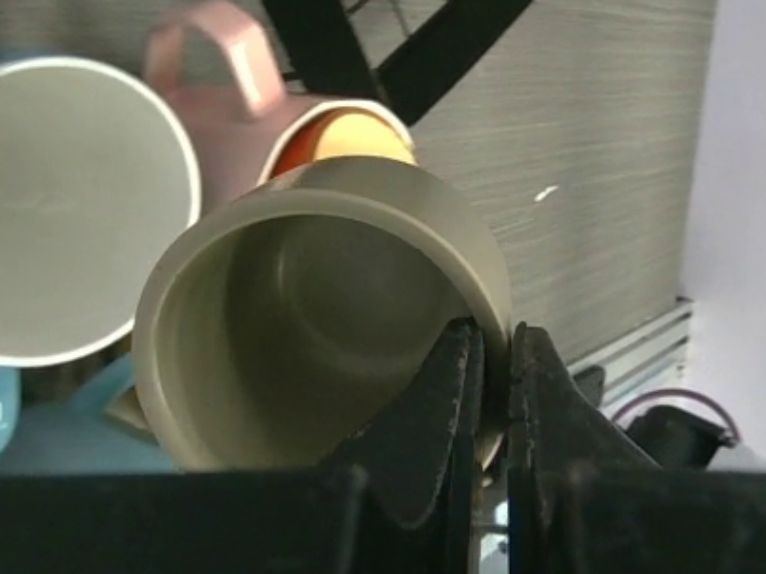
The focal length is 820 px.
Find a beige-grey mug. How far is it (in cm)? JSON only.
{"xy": [306, 291], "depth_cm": 18.0}
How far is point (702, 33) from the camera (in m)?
0.784
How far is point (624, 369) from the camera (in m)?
0.799
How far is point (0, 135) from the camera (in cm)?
27.3
